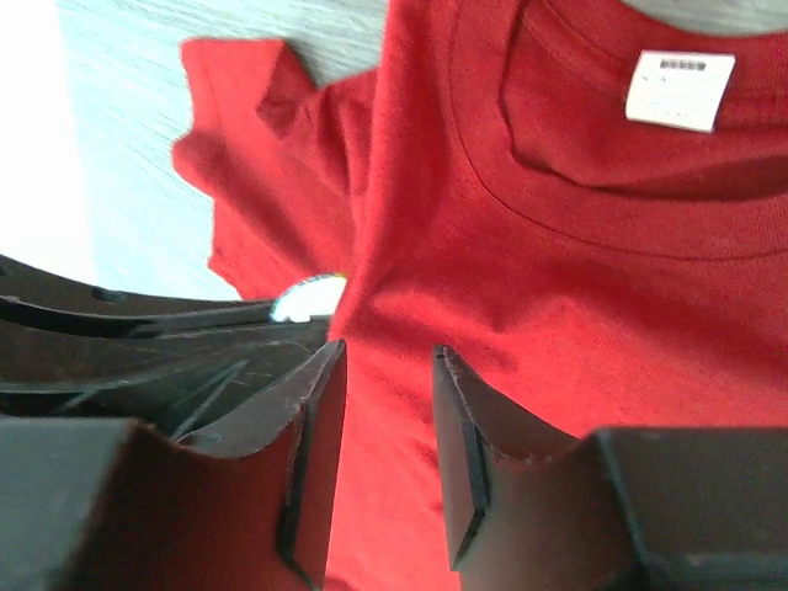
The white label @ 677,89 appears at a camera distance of 0.14 meters.
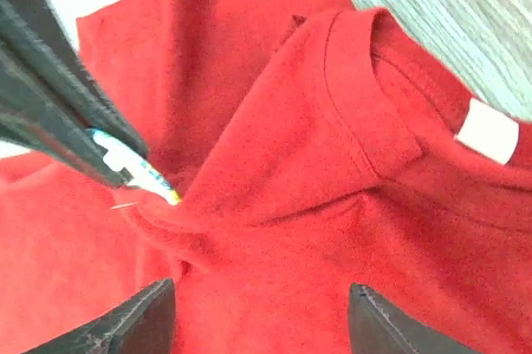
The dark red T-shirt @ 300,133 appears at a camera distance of 0.20 meters.
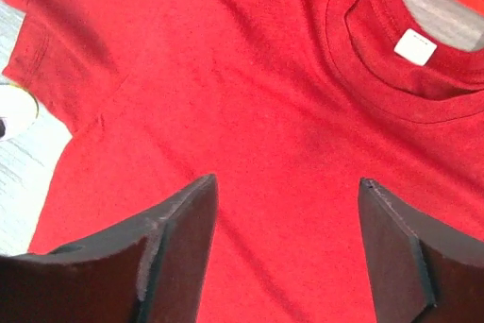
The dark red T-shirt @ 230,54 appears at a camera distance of 0.31 meters.
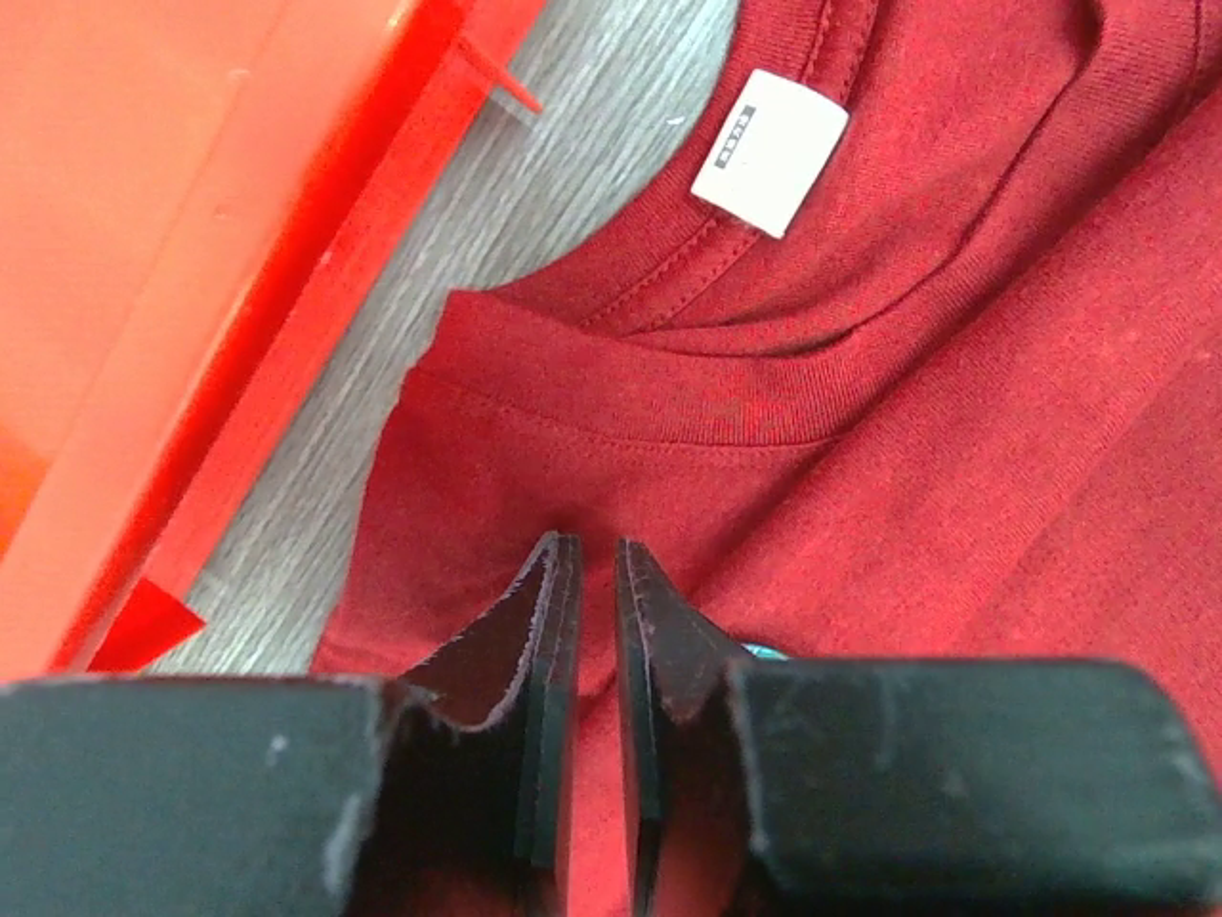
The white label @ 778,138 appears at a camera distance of 0.14 meters.
